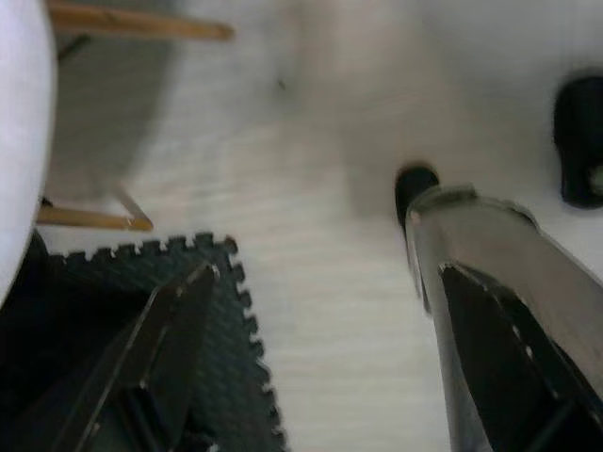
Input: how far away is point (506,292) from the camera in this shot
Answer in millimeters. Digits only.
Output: 86
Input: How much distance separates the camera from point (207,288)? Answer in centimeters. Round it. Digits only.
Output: 11
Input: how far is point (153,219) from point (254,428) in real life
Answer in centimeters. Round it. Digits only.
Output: 48
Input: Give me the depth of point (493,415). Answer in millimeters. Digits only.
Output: 83
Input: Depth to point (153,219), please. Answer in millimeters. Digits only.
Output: 703
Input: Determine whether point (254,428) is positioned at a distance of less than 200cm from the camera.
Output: yes
